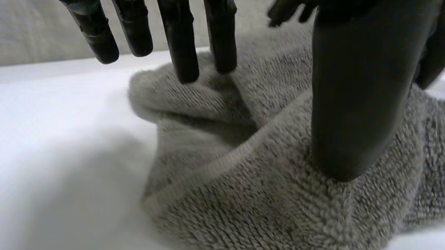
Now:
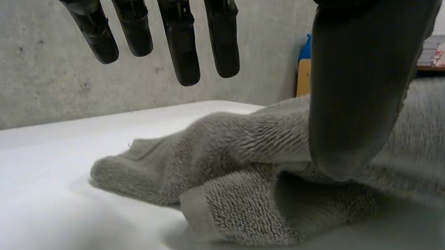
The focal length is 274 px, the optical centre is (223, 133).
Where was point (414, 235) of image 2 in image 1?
out of view
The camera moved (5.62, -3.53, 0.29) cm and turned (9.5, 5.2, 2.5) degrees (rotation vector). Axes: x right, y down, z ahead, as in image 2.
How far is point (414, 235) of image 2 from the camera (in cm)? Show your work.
Match in image 1: out of view, so can't triangulate
Depth by eye ≈ 21.7 cm
